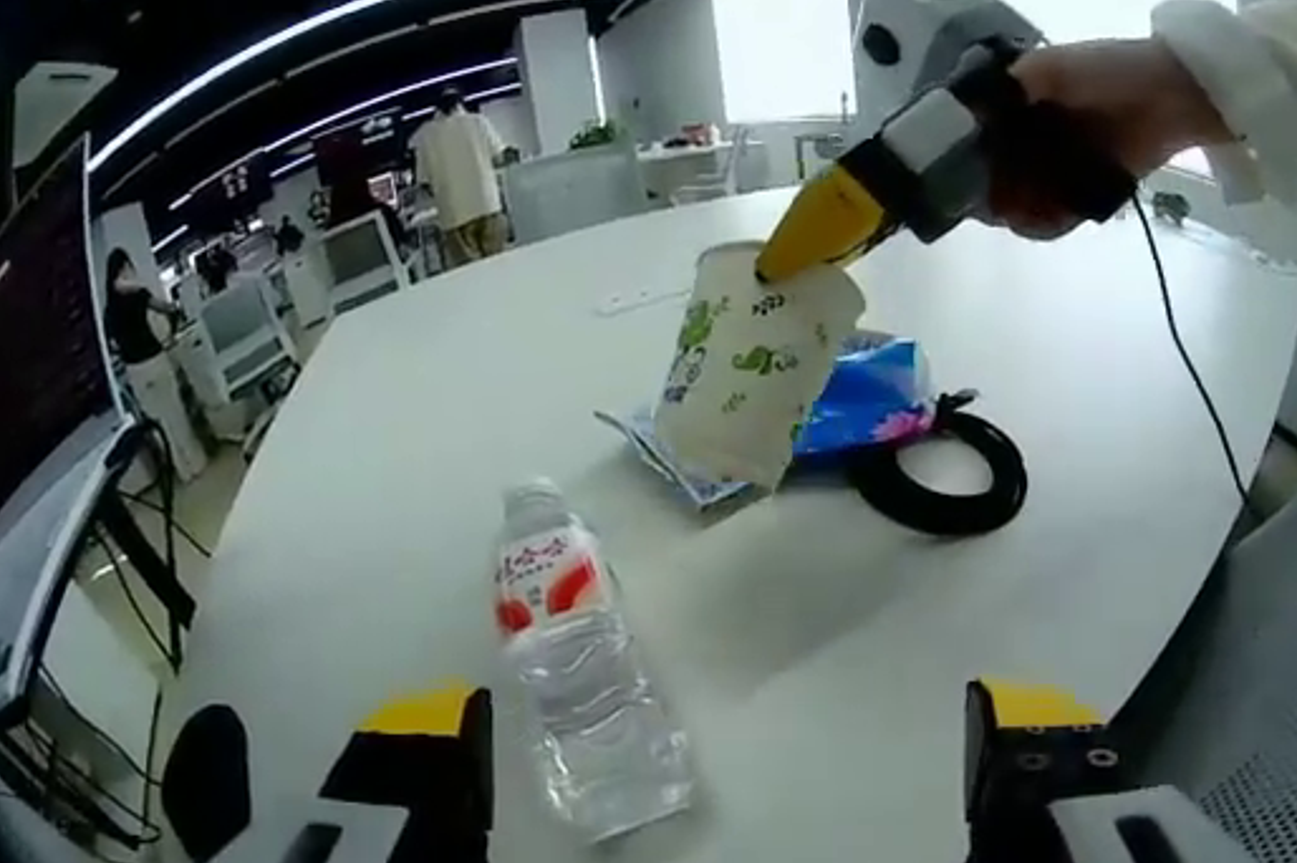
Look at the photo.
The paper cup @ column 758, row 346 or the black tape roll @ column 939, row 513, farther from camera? black tape roll
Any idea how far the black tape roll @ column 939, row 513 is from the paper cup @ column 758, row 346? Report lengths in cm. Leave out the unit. 14.1
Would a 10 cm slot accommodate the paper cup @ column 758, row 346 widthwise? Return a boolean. True
